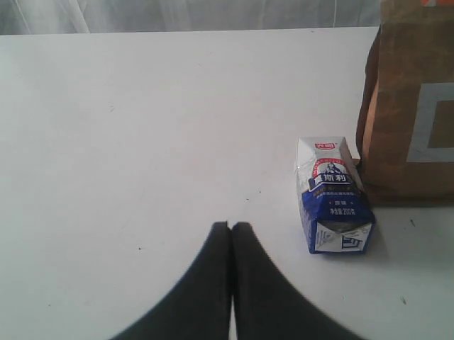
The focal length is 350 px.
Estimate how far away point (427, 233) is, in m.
0.293
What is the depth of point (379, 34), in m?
0.256
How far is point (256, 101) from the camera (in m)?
0.484
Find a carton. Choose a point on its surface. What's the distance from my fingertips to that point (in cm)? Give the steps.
Where the fingertips would meet: pixel (230, 247), depth ~ 12.0 cm
Carton: pixel (331, 195), depth ~ 26.3 cm
Ahead = object depth - fingertip depth = 26.3 - 12.0 = 14.3 cm
Right of the fingertips ~ 7.8 cm
Down from the fingertips ~ -0.1 cm
Straight-line distance = sqrt(ahead**2 + right**2 + down**2) = sqrt(14.3**2 + 7.8**2 + (-0.1)**2) = 16.3 cm
